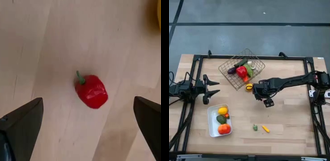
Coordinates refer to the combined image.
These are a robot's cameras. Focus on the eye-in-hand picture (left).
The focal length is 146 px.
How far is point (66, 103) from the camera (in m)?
0.170
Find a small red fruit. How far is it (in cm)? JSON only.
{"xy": [91, 91], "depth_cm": 14.6}
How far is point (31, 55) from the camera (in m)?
0.151
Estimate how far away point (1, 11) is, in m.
0.138
